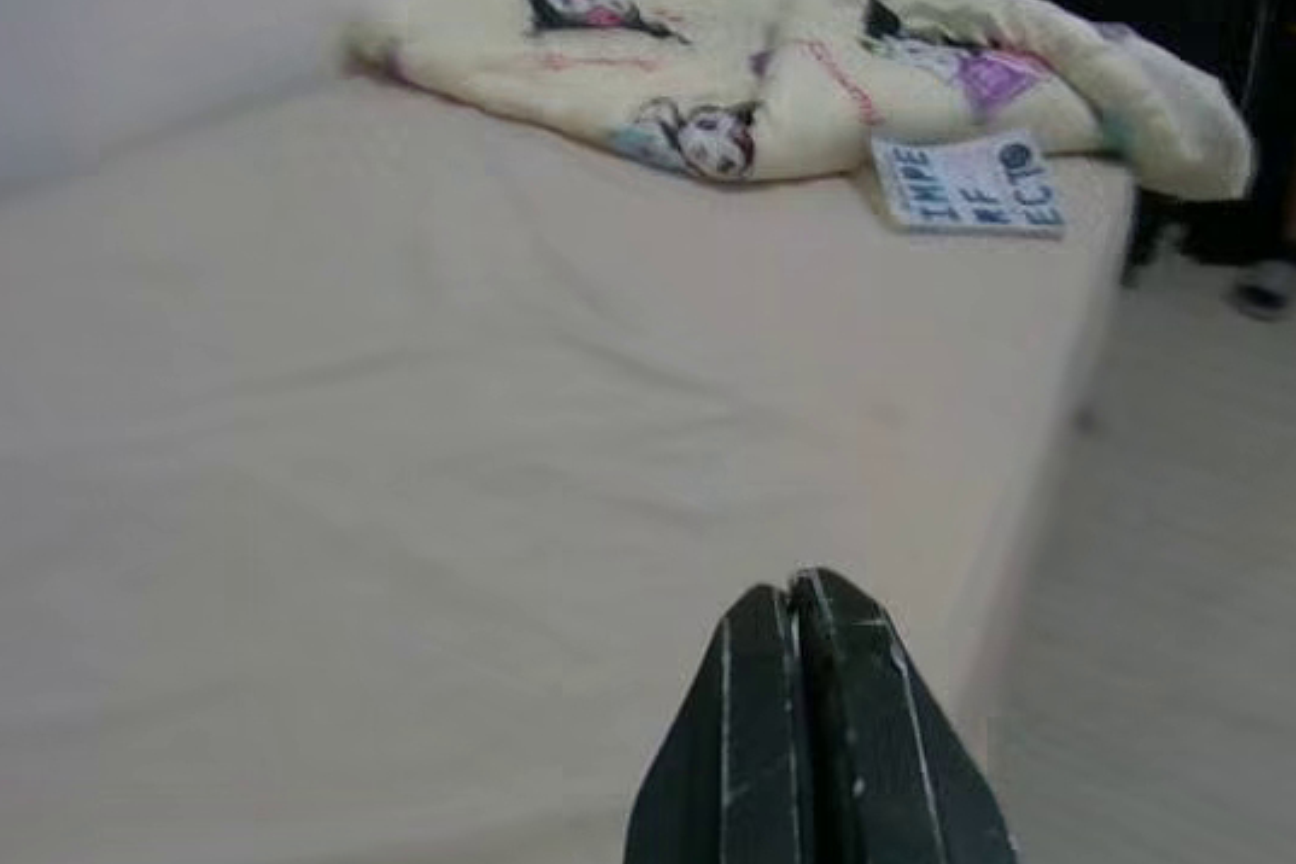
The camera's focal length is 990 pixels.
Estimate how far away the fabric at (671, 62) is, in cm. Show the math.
True size ≈ 112.8 cm
Edge pixels: (350, 35), (1235, 111)
Size in pixels = √((1235 − 350)² + (111 − 35)²) = 888 px
Distance = focal length × true size ÷ size in pixels = 990 × 112.8 ÷ 888 = 125.8 cm
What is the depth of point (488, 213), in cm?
93.7
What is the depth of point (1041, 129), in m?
1.202
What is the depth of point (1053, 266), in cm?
101.8
